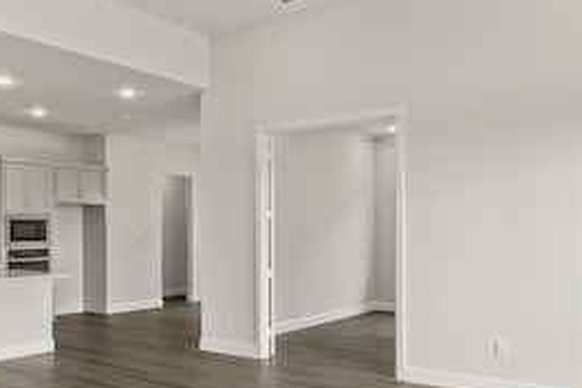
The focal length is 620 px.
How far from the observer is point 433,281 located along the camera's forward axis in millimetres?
5087

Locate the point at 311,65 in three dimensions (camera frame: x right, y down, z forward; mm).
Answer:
(179, -1198, 5887)

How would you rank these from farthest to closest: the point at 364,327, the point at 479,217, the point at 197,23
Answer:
the point at 364,327 → the point at 197,23 → the point at 479,217

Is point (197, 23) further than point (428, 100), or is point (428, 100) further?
point (197, 23)

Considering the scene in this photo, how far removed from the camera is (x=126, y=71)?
5826 millimetres

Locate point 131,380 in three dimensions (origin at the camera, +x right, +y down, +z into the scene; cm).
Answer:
(-139, 162, 524)

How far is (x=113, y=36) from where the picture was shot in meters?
5.51

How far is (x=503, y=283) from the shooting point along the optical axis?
478cm

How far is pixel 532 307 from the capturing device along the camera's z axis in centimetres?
465

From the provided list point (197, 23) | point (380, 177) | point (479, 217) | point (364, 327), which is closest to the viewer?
point (479, 217)

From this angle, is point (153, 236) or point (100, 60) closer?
point (100, 60)

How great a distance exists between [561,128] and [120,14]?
3.80 m

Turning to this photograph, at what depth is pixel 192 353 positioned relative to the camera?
634cm

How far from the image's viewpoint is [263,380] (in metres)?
5.27

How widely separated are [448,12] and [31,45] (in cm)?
335

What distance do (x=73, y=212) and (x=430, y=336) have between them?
655 cm

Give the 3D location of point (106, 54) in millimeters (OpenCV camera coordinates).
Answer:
(-1635, -1229, 5441)

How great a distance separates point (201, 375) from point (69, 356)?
172 cm

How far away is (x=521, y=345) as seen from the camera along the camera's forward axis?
184 inches

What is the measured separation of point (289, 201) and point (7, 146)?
14.4 feet

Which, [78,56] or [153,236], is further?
[153,236]

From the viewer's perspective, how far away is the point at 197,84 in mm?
6453

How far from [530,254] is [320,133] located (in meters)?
4.18
